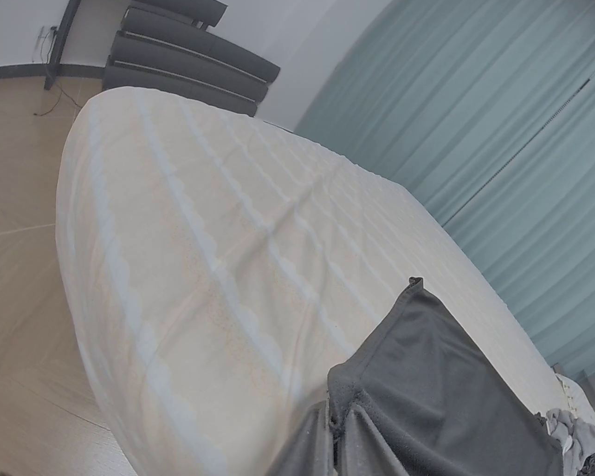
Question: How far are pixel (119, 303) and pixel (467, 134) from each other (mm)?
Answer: Approximately 1899 mm.

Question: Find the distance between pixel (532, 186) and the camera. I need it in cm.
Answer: That's 107.9 cm.

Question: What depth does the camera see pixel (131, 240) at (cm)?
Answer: I'd say 17.8 cm.

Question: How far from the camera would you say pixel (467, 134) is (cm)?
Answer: Depth: 135.5 cm.

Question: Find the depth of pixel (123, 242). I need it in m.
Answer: Estimated at 0.176 m.

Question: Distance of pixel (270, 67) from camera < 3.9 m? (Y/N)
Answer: Y

